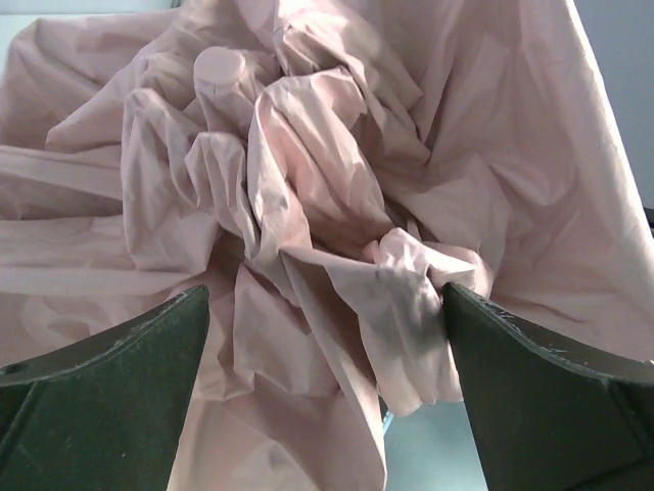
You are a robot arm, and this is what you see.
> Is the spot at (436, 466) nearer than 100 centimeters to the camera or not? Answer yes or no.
Yes
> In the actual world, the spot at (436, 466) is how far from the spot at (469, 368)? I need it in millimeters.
539 millimeters
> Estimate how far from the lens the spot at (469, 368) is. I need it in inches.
Maybe 4.8 inches.
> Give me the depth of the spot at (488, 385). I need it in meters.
Maybe 0.107 meters.
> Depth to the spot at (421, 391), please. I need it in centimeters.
The camera is 14.5 centimeters from the spot at (421, 391).
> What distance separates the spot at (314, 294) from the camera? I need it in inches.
The camera is 5.7 inches from the spot at (314, 294).
